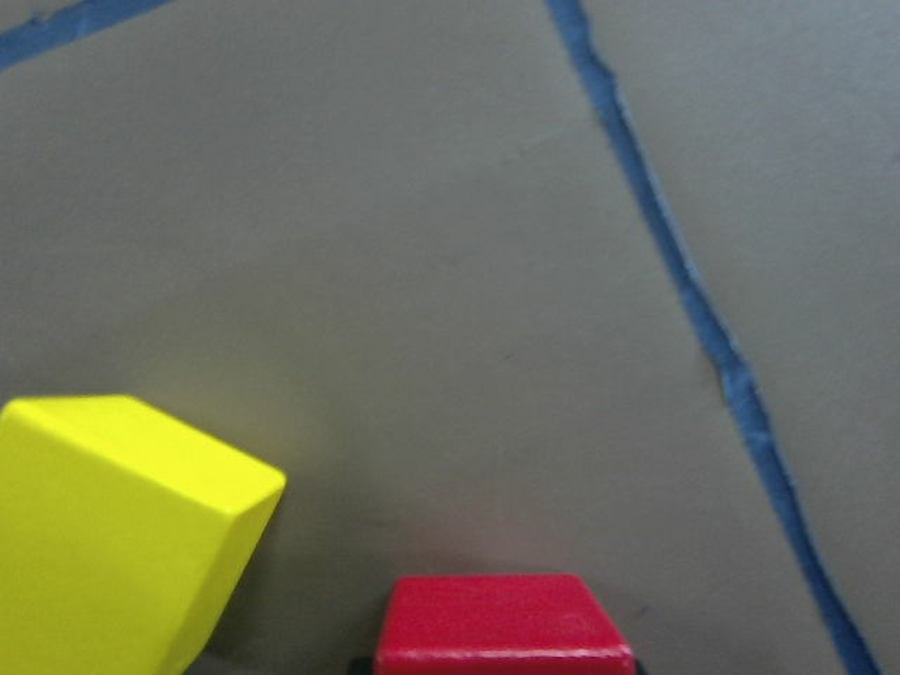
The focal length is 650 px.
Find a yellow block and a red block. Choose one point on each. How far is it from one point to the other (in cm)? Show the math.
Yellow block: at (135, 516), depth ≈ 12.3 cm
Red block: at (526, 625), depth ≈ 13.7 cm
Gap in the image plane ≈ 8.0 cm
Depth gap = 13.7 - 12.3 = 1.4 cm
Total distance = √(gap in the image plane² + depth gap²) = √(8.0² + 1.4²) = 8.1 cm
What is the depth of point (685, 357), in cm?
18.0
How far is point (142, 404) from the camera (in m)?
0.169
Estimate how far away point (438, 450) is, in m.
0.175
